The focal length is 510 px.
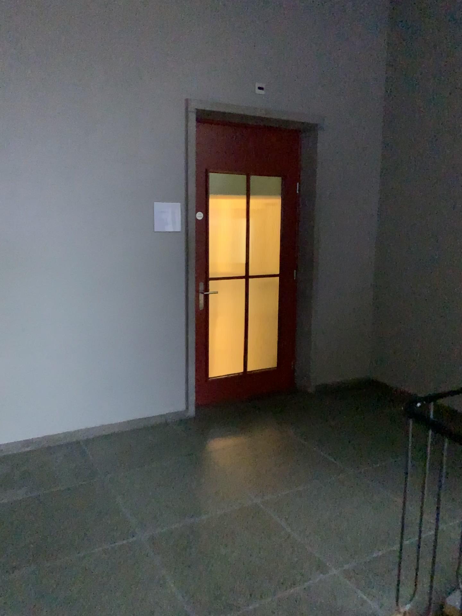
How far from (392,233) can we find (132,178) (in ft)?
7.98

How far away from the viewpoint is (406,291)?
180 inches

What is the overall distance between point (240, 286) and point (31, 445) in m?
2.04

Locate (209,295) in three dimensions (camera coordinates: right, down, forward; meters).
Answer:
(-0.17, -0.04, 4.29)

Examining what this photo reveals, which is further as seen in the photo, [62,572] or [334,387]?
[334,387]

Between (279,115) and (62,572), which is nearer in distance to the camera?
(62,572)

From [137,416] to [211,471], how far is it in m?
0.92

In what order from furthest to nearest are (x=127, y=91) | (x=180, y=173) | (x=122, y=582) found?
(x=180, y=173)
(x=127, y=91)
(x=122, y=582)

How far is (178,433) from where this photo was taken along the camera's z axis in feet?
12.5

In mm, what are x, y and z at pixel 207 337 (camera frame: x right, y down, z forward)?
(-195, 301, 4328)

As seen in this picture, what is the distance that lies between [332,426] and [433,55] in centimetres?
308

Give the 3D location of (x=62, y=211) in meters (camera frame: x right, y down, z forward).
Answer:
(-1.12, -0.60, 3.44)

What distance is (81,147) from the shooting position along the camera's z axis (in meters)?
3.44

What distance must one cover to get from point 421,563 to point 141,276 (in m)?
2.53

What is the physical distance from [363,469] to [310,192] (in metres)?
2.33

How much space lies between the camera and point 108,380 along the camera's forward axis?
148 inches

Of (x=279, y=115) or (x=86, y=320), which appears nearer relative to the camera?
(x=86, y=320)

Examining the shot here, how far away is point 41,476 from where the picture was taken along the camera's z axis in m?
3.12

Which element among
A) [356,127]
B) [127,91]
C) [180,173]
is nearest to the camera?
[127,91]

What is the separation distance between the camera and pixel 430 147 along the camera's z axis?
423 centimetres

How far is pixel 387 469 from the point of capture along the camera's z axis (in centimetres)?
328

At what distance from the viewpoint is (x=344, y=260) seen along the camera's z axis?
4.75 meters

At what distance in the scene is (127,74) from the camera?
3.52 metres
